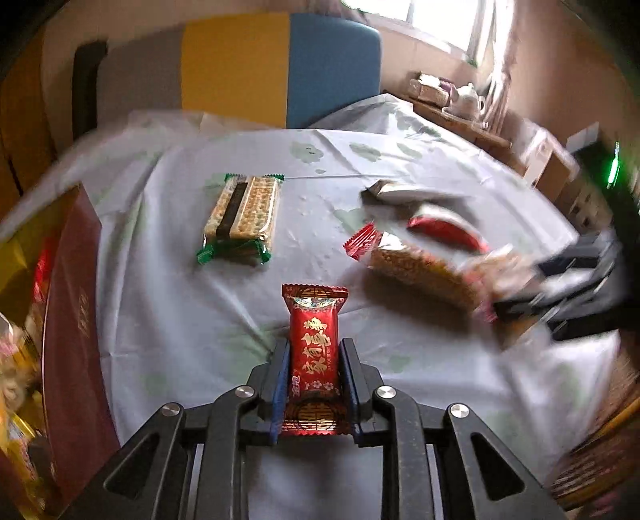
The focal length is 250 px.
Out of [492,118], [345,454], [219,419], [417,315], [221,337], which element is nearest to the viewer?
[219,419]

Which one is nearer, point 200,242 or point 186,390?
point 186,390

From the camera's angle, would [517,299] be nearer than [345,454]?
No

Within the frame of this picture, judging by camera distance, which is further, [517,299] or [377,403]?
[517,299]

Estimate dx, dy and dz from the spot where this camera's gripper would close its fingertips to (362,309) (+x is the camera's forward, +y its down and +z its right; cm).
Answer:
(2.1, -1.6, 3.0)

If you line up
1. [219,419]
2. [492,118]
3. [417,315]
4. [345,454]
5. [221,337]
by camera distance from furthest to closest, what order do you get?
[492,118]
[417,315]
[221,337]
[345,454]
[219,419]

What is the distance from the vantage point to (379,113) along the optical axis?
70.9cm

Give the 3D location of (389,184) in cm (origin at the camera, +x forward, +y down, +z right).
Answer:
(22.8, -9.6, 7.5)

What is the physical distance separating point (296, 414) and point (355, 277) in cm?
10.4

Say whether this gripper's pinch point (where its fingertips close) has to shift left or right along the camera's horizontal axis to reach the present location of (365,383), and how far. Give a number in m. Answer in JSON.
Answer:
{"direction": "right", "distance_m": 0.018}

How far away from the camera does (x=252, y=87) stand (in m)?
0.625

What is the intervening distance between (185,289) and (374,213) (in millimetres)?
175

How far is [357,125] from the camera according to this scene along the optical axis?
725 mm

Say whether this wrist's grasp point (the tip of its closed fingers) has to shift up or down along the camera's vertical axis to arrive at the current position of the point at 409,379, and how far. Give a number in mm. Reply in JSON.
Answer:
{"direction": "down", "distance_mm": 22}

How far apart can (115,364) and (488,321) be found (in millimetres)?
253

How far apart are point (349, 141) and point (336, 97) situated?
0.590 meters

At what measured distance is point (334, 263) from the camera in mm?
174

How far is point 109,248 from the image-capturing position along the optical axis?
0.157 metres

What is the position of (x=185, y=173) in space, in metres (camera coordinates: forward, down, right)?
(0.234, -0.121, -0.147)

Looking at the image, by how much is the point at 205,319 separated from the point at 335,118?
86.6 centimetres

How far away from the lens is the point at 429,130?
58.3 cm

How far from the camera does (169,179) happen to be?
0.223 meters

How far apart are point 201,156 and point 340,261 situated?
0.768 feet

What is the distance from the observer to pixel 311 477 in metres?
0.086

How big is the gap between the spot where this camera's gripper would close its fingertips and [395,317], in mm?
57

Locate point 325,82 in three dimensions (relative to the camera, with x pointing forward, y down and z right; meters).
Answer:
(0.670, -0.702, 0.038)

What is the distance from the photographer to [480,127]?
74.2 centimetres
